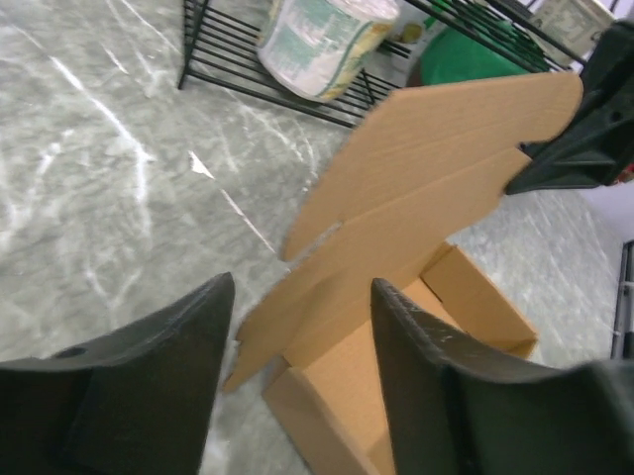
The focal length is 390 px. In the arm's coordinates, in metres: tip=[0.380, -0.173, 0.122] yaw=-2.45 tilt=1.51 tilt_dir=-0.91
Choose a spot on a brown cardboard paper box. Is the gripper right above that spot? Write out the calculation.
Brown cardboard paper box: pixel (430, 160)
Going straight down, the gripper lands at: (296, 289)
Offset right in the picture ≈ 0.033 m
Offset up in the picture ≈ 0.045 m
Picture right, in the arm's axes = (cos(yaw), sin(yaw)) = (cos(-2.45), sin(-2.45)) = (-0.770, -0.638)
Picture up, in the arm's axes = (-sin(yaw), cos(yaw)) = (0.638, -0.770)
Move = offset right × picture right + offset up × picture up = 0.033 × (-0.770, -0.638) + 0.045 × (0.638, -0.770) = (0.003, -0.056) m
Goal = tip + move = (0.380, -0.173) + (0.003, -0.056) = (0.383, -0.229) m
Distance to move = √(0.003² + (-0.056)²) = 0.056 m
Lined up (within 0.02 m)? 0.056 ≥ 0.02, so no
